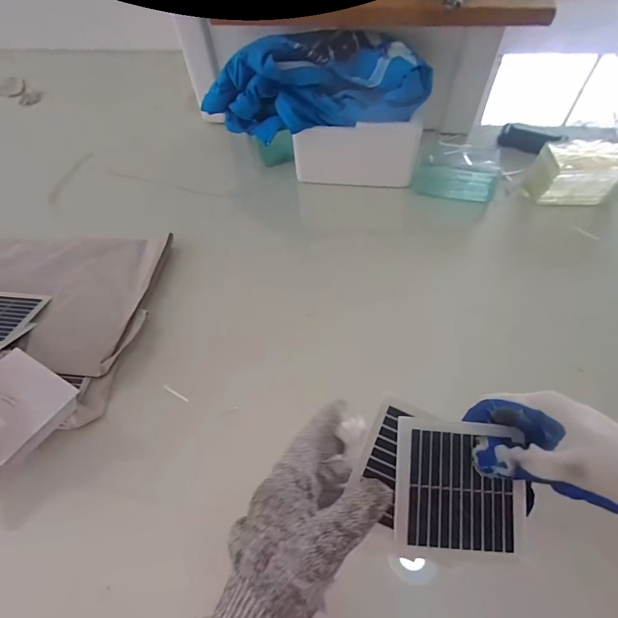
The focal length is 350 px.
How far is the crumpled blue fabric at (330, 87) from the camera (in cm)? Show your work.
Edge pixels: (200, 105), (431, 66)
Actual span ≈ 36.7 cm
Apparent span = √((431 - 200)² + (105 - 66)²) = 234 px
Depth = focal length · actual span / apparent span = 350 · 36.7 / 234 = 54.9 cm
